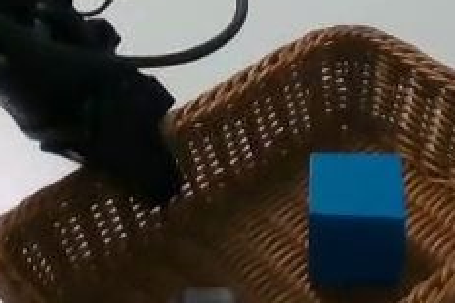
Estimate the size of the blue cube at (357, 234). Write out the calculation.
Real span ≈ 7.2 cm
Edges: (357, 153), (357, 286)
Apparent span = 286 - 153 = 133 px
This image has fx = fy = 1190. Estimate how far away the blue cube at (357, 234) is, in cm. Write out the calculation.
Distance = focal length * real span / apparent span = 1190 * 7.2 / 133 = 64.4 cm
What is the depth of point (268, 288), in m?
0.654
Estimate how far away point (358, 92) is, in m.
0.754
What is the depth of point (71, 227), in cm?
65.1
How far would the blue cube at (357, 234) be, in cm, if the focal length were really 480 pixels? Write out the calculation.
Distance = focal length * real span / apparent span = 480 * 7.2 / 133 = 26.0 cm
